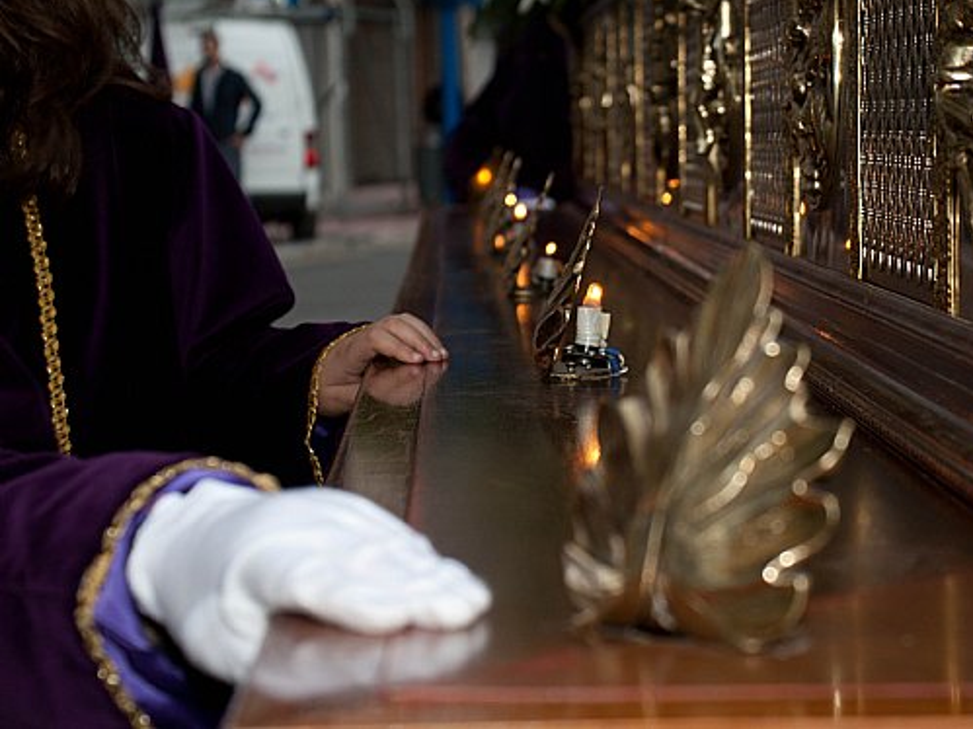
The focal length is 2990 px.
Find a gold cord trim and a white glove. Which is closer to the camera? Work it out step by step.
Gold cord trim: at (47, 324), depth ≈ 221.0 cm
White glove: at (287, 570), depth ≈ 153.0 cm
Depths: 153.0 < 221.0
Answer: white glove
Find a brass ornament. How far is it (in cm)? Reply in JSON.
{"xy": [708, 482], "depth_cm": 149.5}
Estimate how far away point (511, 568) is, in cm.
162.1
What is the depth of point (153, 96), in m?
2.314
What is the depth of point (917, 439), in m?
1.848
